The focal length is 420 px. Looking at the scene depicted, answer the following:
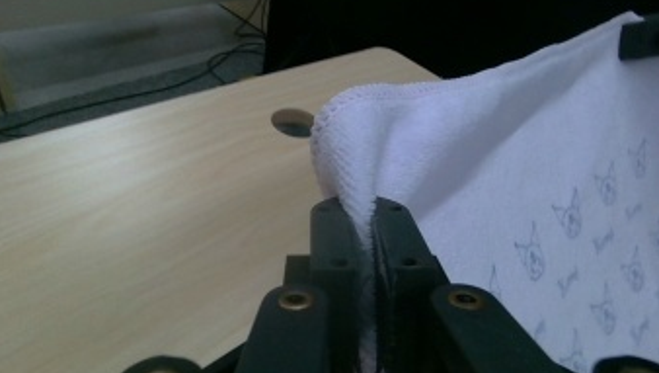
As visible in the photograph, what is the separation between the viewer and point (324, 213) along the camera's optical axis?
0.102 meters

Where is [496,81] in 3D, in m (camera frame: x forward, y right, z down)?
(0.193, 0.074, -0.047)

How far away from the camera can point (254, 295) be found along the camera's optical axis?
269 mm

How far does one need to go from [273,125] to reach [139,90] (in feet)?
4.192

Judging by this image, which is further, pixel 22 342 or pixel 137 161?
pixel 137 161

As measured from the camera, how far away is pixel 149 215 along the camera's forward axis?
0.974 feet

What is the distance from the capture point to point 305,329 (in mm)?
62

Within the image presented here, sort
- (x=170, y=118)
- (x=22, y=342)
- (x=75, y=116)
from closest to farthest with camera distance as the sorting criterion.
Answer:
(x=22, y=342)
(x=170, y=118)
(x=75, y=116)

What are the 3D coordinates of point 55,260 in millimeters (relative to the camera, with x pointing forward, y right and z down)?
(254, -170, 46)

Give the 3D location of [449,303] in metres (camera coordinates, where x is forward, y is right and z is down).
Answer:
(0.069, 0.019, 0.019)

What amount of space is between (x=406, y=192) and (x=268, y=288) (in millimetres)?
156

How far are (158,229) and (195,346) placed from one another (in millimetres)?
92

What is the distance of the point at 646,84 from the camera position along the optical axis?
0.952 ft

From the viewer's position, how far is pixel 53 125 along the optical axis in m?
1.250

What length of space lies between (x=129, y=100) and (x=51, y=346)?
4.539 feet

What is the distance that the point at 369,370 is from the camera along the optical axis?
90mm

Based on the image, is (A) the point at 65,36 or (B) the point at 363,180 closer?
(B) the point at 363,180

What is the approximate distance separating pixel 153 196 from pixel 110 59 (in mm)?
1512

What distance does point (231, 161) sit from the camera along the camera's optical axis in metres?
0.358

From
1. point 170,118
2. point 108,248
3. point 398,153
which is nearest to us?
point 398,153

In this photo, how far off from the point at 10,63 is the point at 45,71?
0.109 meters

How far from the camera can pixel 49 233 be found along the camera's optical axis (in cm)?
26.7

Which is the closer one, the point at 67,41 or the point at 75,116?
the point at 75,116
